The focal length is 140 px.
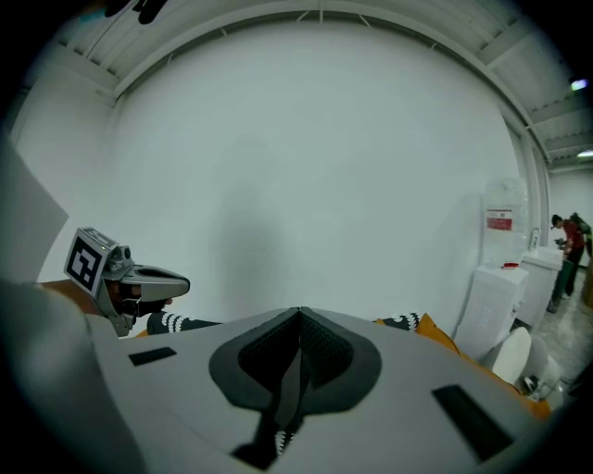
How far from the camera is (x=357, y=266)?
0.50 metres

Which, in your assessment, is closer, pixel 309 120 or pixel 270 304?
pixel 309 120

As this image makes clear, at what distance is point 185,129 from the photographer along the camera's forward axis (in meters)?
0.46

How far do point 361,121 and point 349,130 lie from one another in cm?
7.1

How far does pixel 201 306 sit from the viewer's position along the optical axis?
55.7 cm

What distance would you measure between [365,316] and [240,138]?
0.90 m

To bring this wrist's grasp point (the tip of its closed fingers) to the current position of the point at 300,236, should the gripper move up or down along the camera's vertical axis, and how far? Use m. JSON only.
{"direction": "up", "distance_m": 0.052}

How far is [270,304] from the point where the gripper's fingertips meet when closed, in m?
0.50

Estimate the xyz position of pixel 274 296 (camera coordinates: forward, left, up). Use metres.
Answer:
(0.538, 0.095, -0.246)

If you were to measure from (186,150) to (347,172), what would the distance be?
694 millimetres

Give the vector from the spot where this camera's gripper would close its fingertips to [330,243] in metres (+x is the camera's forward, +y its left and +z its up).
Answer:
(0.391, -0.123, 0.025)

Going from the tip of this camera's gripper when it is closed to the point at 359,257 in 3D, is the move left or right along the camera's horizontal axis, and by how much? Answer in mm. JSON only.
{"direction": "right", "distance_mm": 234}

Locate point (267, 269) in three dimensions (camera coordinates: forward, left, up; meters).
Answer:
(0.525, 0.119, -0.130)

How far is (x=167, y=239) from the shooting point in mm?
525

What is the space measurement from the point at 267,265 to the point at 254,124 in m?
0.56

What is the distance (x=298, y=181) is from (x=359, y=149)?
0.26m

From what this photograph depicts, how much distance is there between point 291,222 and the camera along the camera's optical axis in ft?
1.63

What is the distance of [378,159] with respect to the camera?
438 millimetres

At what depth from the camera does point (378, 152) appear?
43.4 cm

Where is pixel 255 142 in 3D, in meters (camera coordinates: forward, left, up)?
(0.460, 0.163, 0.358)

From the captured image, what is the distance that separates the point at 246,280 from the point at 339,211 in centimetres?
44.3

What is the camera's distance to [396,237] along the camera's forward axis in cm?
47.0

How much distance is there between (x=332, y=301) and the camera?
0.53 metres
